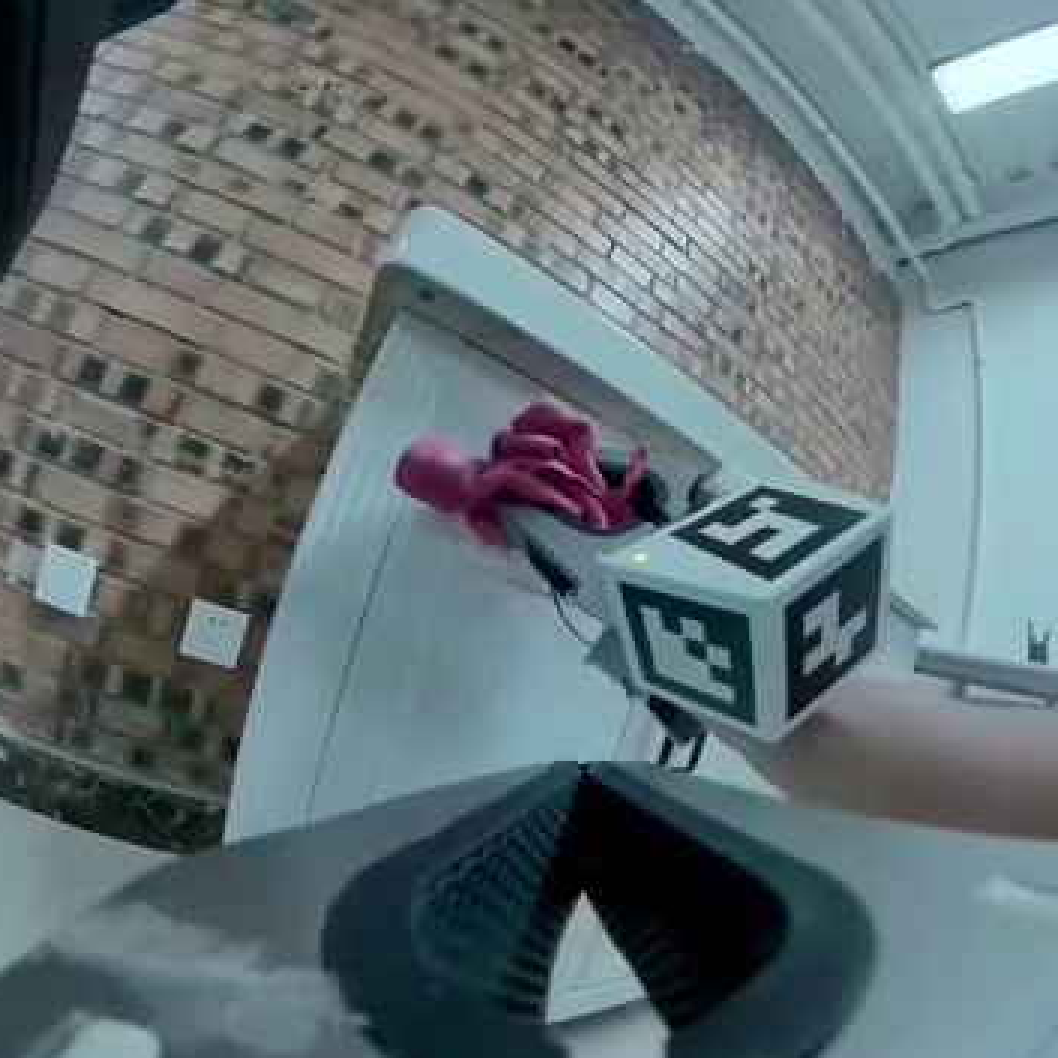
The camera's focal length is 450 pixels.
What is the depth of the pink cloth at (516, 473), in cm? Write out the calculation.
Physical span ≈ 13.6 cm
Edges: (403, 489), (644, 456)
Apparent span = √((644 − 403)² + (489 − 456)²) = 243 px
Depth = focal length × physical span ÷ apparent span = 450 × 13.6 ÷ 243 = 25.2 cm
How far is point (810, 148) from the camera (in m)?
1.428
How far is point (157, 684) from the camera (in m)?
0.511
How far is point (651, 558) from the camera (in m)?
0.155
